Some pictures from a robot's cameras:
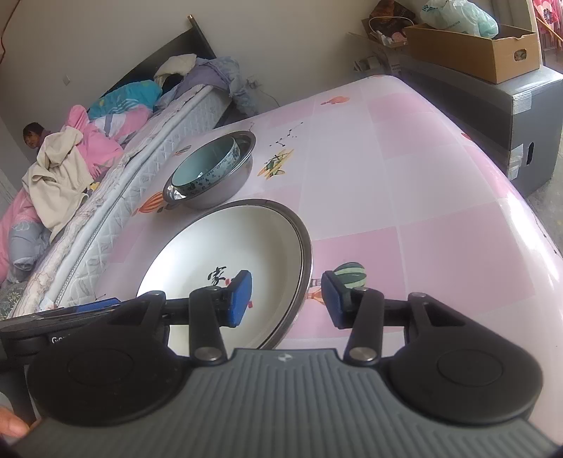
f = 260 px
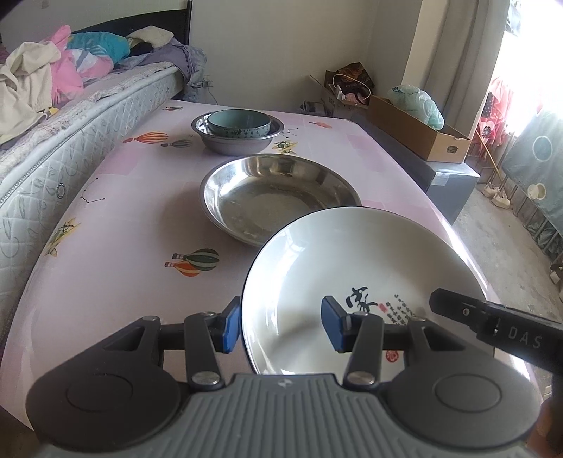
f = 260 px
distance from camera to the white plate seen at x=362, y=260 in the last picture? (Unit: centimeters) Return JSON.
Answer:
{"estimate_cm": 19.6}
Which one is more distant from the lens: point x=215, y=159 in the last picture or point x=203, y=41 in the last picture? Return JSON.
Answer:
{"estimate": "point x=203, y=41 in the last picture"}
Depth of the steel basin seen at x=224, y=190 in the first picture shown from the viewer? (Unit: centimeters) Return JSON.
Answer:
{"estimate_cm": 35.1}
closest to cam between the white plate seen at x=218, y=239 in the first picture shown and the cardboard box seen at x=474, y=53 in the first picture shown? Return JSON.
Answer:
{"estimate": "white plate"}
